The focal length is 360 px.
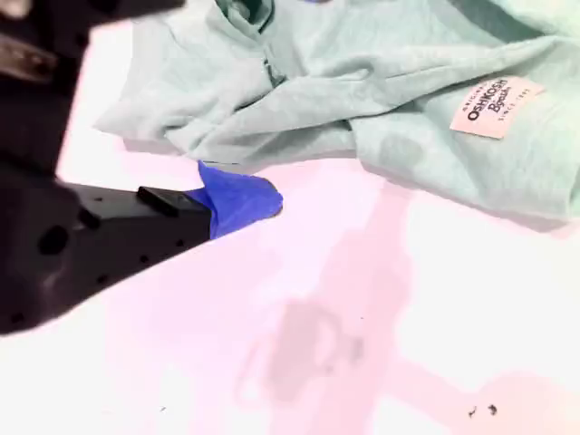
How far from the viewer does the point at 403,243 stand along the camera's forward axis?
15.1 centimetres

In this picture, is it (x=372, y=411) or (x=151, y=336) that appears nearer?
(x=372, y=411)

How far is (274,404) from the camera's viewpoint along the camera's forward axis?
7.05 inches

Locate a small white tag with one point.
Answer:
(492, 108)

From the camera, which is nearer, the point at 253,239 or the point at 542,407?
the point at 542,407

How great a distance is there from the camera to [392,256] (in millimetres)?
153

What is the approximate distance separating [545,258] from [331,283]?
8.5 cm

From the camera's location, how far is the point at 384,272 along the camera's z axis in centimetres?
15.4

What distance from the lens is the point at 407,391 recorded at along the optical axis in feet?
0.47

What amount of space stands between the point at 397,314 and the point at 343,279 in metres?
0.03

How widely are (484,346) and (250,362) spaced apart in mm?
114

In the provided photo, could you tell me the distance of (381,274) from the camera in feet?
0.51

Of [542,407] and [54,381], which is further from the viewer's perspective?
[54,381]

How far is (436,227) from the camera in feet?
0.47

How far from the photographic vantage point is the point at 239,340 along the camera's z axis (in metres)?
0.19

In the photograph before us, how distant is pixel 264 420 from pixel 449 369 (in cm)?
9.8

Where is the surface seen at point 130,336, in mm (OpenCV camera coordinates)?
(-112, 79, 246)

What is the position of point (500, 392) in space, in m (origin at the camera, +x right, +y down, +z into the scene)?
(0.074, 0.061, 0.126)
